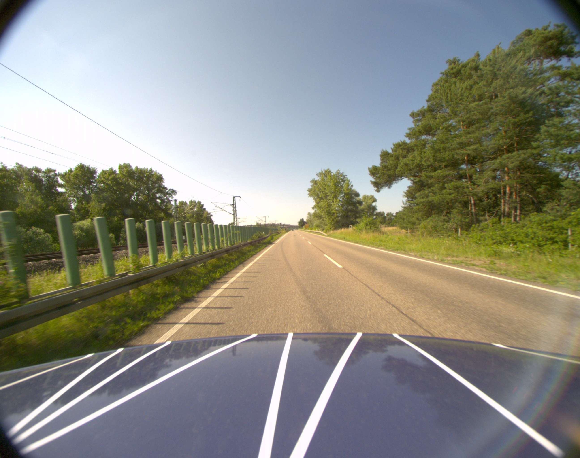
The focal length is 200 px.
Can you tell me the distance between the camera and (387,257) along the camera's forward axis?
34.7 ft

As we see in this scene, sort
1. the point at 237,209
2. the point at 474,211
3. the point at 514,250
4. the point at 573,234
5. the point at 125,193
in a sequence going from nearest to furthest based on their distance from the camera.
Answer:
1. the point at 573,234
2. the point at 514,250
3. the point at 474,211
4. the point at 237,209
5. the point at 125,193

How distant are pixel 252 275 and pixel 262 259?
357 cm

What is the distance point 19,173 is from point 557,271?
83411 mm

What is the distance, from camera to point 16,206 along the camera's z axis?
139ft

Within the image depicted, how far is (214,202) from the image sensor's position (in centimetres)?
4434

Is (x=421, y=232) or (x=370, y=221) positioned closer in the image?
(x=421, y=232)

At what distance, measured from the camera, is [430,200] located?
1640cm

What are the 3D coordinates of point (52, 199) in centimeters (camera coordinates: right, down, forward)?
(-5799, -770, 4940)

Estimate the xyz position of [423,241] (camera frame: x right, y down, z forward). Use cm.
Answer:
(876, 68, 1345)

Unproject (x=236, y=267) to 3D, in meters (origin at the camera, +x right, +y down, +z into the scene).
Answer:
(-2.40, 1.57, 8.91)

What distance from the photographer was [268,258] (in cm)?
1159

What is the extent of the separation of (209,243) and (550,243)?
14.1m

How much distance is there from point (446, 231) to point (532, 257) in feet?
24.4

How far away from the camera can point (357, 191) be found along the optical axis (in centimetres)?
6955

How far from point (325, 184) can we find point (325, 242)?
47.7 meters

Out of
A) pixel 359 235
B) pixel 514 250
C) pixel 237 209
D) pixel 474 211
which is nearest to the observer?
pixel 514 250

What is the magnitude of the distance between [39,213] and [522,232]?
63.1 meters

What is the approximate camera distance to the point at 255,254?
1349 cm

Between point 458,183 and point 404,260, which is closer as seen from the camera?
point 404,260

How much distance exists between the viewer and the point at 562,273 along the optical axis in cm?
606

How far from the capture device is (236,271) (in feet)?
27.3

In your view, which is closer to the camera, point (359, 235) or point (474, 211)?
point (474, 211)
